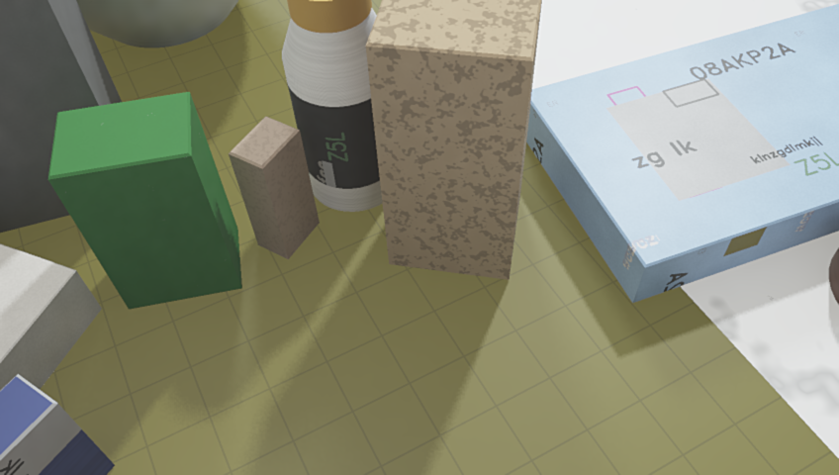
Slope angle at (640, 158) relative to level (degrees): 0
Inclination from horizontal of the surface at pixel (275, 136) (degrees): 0
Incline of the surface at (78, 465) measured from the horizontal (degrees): 90
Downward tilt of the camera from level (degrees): 52
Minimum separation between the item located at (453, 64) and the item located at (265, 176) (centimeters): 3.4
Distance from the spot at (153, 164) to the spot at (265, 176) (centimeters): 4.2
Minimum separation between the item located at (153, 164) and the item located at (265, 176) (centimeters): 0.8
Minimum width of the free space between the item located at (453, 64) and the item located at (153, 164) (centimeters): 6.0
